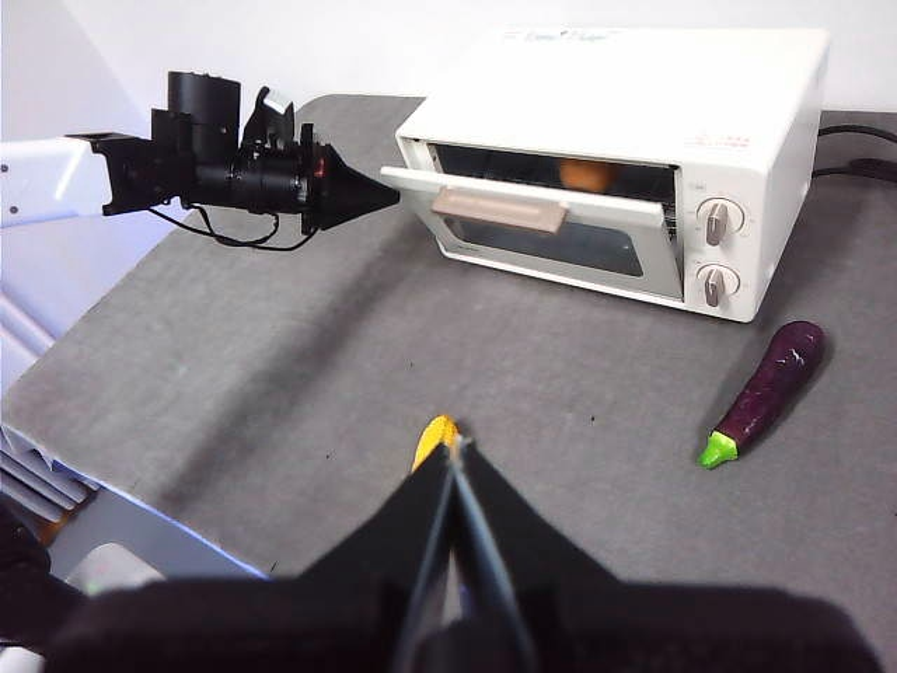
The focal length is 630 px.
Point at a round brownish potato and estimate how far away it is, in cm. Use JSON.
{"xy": [586, 175], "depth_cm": 60.2}
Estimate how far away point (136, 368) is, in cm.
82.6
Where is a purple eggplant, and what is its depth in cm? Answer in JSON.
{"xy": [792, 356], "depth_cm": 54.8}
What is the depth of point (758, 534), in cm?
50.1
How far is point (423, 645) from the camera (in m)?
0.093
